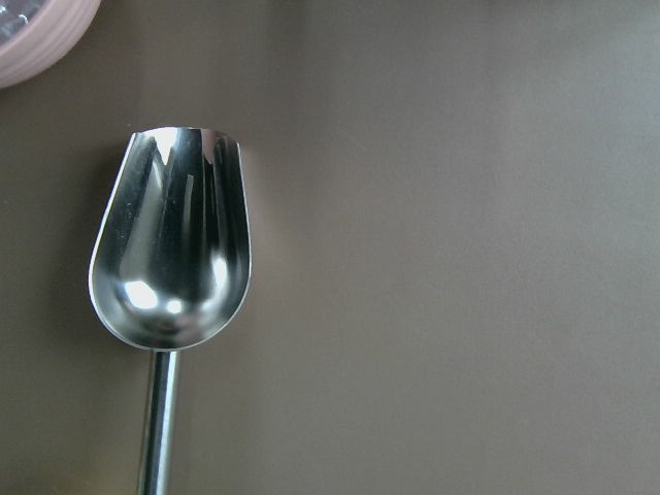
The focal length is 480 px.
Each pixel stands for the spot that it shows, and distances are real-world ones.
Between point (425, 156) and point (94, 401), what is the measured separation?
0.944 feet

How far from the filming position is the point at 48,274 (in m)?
0.328

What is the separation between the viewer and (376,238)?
1.098 ft

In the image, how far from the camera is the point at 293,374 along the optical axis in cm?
33.6

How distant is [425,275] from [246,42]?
0.203m

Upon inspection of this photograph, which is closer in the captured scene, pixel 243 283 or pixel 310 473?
pixel 243 283

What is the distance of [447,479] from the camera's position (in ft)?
1.123

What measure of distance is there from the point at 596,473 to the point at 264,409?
24.6 centimetres

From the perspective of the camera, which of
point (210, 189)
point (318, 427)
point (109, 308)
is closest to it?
point (109, 308)

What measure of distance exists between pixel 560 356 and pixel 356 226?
17.4 cm

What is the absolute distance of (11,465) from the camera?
0.331m

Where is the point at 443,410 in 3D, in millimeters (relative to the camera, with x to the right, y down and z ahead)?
(80, 118, 341)

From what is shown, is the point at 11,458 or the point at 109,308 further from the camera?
the point at 11,458

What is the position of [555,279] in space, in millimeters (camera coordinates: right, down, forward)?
(160, 24, 340)

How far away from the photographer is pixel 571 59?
33.5 cm

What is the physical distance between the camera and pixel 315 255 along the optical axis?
1.095 feet

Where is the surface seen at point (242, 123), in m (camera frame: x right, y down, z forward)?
(-0.061, -0.085, 0.329)

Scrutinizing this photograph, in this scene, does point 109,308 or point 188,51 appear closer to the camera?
point 109,308

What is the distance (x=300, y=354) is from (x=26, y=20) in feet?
0.860

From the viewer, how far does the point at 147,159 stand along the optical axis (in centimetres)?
30.7

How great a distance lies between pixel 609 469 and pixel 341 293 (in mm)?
235

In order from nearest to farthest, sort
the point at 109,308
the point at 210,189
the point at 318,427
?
the point at 109,308
the point at 210,189
the point at 318,427

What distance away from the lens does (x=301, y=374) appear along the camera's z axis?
336mm
